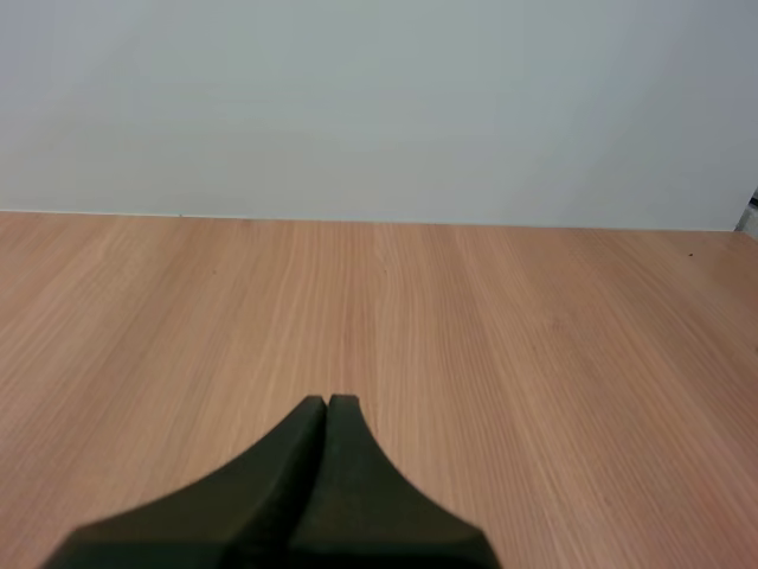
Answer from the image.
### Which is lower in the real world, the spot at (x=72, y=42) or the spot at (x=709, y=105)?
spot at (x=709, y=105)

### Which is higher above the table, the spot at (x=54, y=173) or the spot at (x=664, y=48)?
spot at (x=664, y=48)

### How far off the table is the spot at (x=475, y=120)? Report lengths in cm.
10.9

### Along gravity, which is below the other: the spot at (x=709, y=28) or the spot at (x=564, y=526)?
spot at (x=564, y=526)

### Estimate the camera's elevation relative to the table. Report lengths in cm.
22.3

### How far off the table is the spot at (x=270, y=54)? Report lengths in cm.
15.6

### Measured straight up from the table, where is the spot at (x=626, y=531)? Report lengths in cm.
0.0

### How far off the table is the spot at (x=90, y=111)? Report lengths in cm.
10.3

